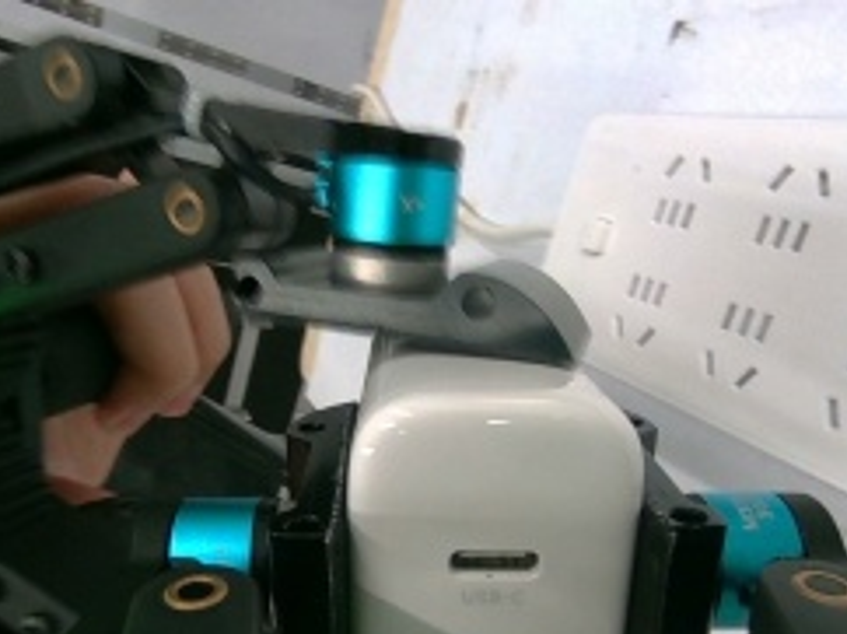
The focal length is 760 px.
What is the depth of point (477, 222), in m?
0.400
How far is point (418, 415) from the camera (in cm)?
7.2
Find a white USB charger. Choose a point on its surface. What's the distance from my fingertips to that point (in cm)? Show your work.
Where the fingertips would meet: at (444, 463), depth ~ 11.2 cm
White USB charger: at (491, 474), depth ~ 7.3 cm
Forward = object depth - fingertip depth = 7.3 - 11.2 = -3.9 cm
Right of the fingertips ~ 0.1 cm
Down from the fingertips ~ -0.1 cm
Straight-line distance = sqrt(forward**2 + right**2 + down**2) = sqrt((-3.9)**2 + 0.1**2 + (-0.1)**2) = 3.9 cm
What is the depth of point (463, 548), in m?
0.076
